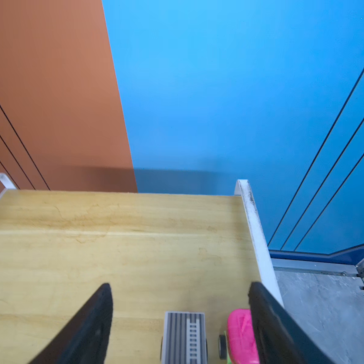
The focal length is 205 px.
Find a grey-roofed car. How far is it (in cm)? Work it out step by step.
Location: (185, 337)
Edges: (163, 337), (205, 337)
Apparent size = 205 - 163 = 42 px
Actual size: about 2.5 cm
Depth = focal length * actual size / apparent size = 205 * 2.5 / 42 = 12.2 cm
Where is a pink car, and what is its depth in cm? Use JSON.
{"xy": [239, 334], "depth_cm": 12.6}
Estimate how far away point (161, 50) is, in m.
0.258
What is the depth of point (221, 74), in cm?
27.1
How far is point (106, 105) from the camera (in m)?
0.313
